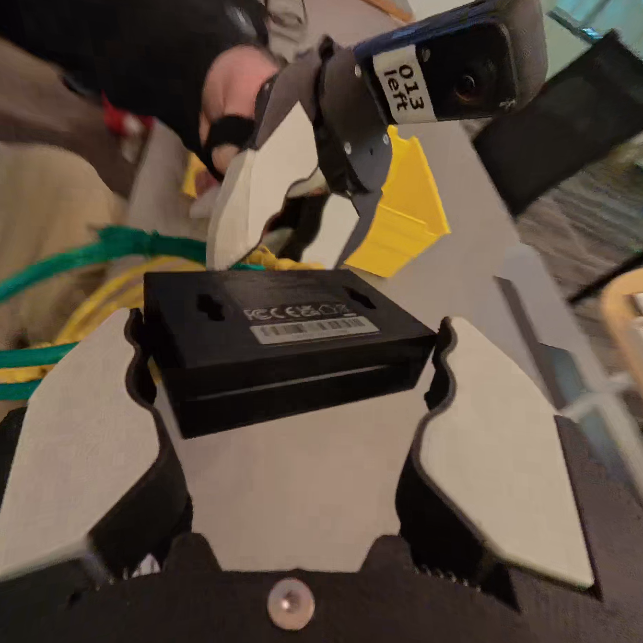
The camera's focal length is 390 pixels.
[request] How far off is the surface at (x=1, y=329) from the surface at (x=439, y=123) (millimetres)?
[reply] 1070
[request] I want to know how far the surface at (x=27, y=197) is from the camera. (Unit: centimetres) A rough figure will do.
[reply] 33
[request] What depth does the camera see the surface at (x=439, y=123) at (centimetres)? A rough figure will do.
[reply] 105
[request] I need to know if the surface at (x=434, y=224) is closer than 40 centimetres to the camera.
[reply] no
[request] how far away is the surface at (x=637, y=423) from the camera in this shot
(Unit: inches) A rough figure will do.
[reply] 82
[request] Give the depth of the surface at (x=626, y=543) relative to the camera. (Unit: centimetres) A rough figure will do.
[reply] 6
